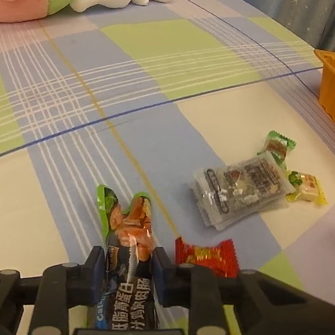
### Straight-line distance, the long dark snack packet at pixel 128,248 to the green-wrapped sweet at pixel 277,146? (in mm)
~177 millimeters.

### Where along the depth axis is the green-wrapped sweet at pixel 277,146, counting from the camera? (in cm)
~25.2 centimeters.

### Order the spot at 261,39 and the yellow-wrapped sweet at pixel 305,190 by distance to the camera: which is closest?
The yellow-wrapped sweet at pixel 305,190.

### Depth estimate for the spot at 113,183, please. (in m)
~0.212 meters.

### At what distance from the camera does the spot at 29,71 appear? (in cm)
~27.8 centimeters.

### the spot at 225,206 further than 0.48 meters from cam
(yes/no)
No.

